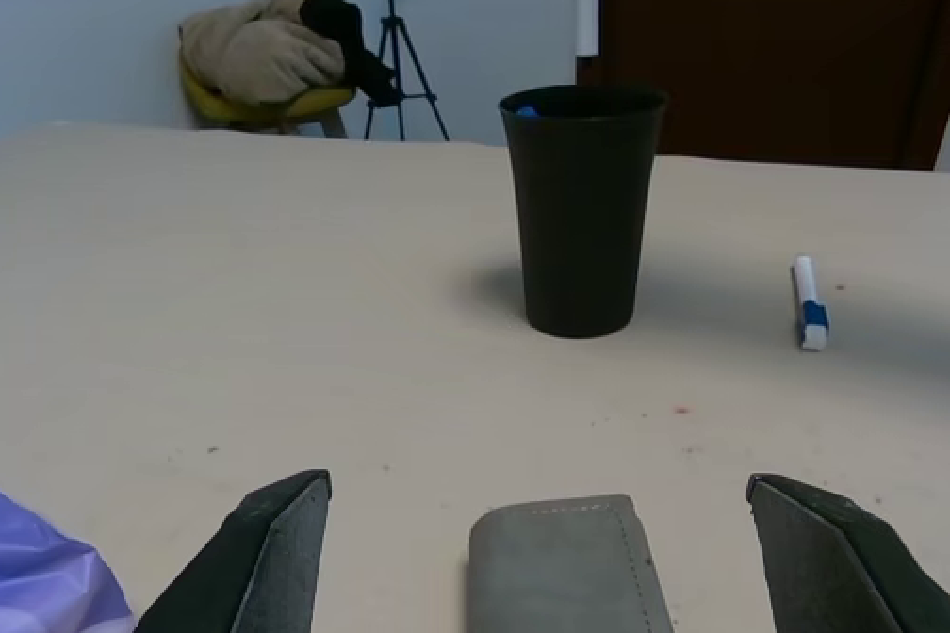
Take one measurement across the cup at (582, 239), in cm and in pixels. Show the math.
Actual size ~ 13.2 cm
Endpoints: (582, 85), (582, 338)
Apparent size = 338 - 85 = 253 px
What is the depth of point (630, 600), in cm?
20.8
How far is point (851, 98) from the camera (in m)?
1.756
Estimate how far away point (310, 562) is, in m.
0.112
